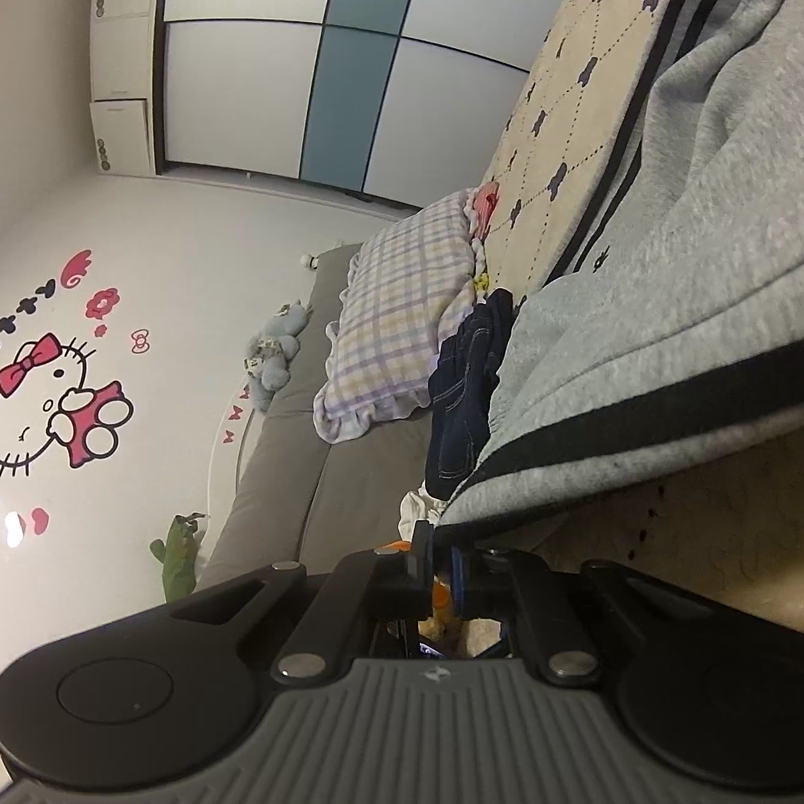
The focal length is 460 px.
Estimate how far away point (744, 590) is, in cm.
14.2
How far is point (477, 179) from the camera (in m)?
1.72
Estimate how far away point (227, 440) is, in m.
1.09
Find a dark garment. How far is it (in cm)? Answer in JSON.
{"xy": [455, 453], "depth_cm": 56.1}
